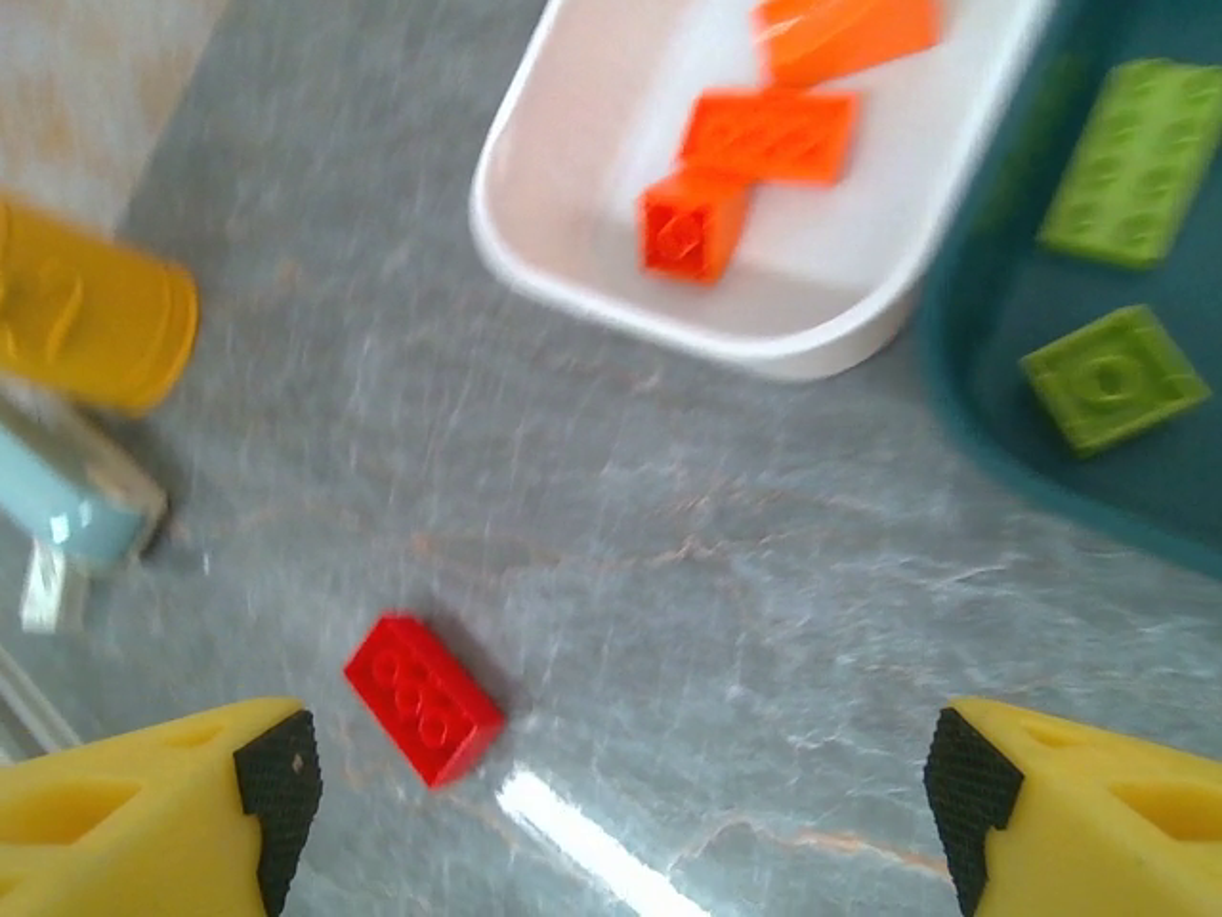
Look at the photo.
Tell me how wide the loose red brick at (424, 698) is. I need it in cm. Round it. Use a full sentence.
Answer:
In reality, the loose red brick at (424, 698) is 4 centimeters wide.
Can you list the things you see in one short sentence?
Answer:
I see a red brick, a white bin with orange bricks, a teal bin with green bricks, an orange-yellow cylindrical object, a pale blue object and my yellow gripper fingers on a grey surface.
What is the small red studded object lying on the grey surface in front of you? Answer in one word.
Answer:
Brick
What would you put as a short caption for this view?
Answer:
Sorting toy bricks by colour
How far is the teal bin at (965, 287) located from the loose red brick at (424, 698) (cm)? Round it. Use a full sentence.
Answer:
The actual distance between the teal bin at (965, 287) and the loose red brick at (424, 698) is close to 24 centimeters.
